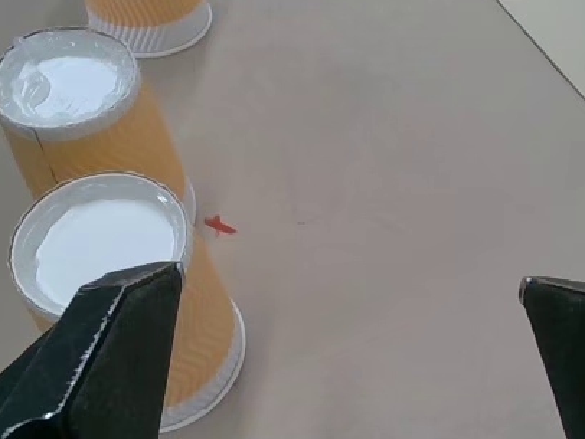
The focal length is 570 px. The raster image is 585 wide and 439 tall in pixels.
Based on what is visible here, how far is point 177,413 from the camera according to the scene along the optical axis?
0.700 feet

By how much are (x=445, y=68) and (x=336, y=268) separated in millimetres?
157

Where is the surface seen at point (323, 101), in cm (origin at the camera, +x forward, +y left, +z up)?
(32.2, -1.8, 6.6)

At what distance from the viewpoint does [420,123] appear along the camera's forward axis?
1.036ft

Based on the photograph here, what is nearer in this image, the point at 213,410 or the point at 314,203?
the point at 213,410

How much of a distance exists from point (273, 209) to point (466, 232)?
94mm

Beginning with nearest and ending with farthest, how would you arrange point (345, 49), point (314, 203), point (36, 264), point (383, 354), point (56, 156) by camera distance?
point (36, 264)
point (56, 156)
point (383, 354)
point (314, 203)
point (345, 49)

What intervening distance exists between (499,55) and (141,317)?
330 mm

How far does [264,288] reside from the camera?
9.95 inches

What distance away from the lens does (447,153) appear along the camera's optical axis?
0.30 metres

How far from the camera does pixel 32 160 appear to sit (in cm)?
19.6

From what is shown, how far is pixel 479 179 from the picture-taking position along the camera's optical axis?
293 mm

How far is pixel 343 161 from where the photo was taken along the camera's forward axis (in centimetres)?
29.7

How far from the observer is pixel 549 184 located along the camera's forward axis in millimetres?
293

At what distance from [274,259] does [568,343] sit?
184 millimetres

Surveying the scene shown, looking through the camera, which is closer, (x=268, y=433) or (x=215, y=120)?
(x=268, y=433)

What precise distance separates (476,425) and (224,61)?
238 millimetres

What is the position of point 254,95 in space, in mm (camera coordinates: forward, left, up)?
(322, 21, 69)

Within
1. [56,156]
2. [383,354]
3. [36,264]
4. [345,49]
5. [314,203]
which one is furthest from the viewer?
[345,49]

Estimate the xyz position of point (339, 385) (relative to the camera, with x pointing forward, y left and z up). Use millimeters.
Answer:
(228, -19, -68)

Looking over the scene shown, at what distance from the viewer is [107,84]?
199 millimetres

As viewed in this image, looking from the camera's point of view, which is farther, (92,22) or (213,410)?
(92,22)
